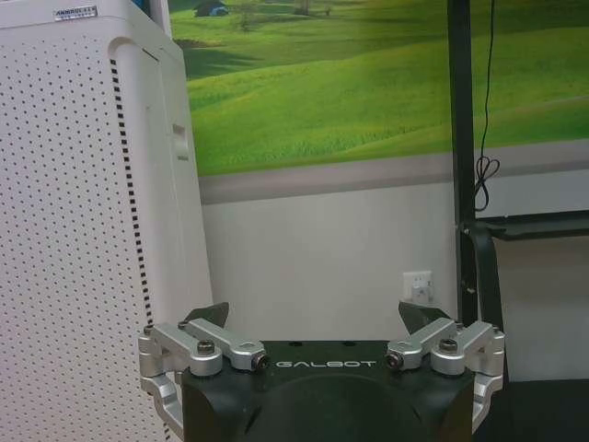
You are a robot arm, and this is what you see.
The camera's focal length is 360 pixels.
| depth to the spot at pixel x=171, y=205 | 27 in |
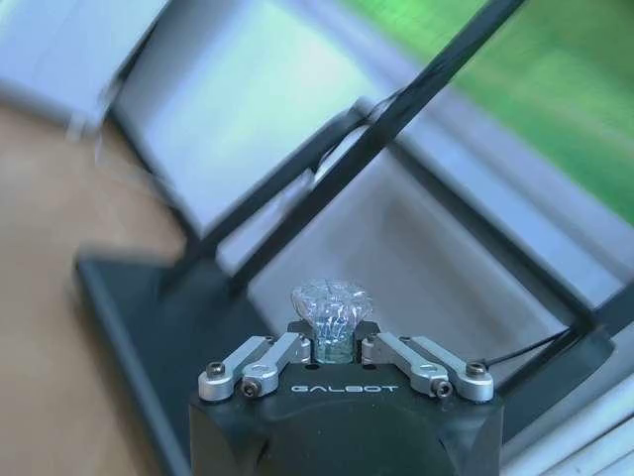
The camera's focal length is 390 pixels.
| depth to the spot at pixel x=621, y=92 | 27 in |
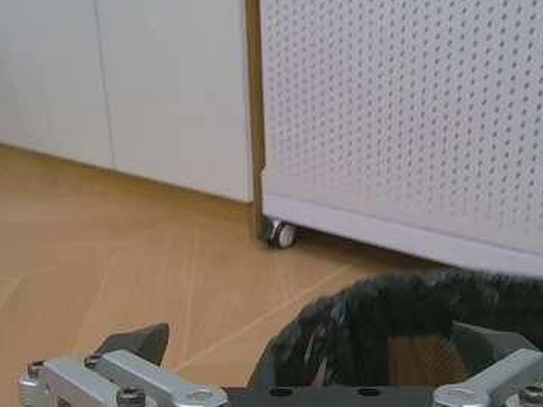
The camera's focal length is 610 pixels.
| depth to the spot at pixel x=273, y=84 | 38 in |
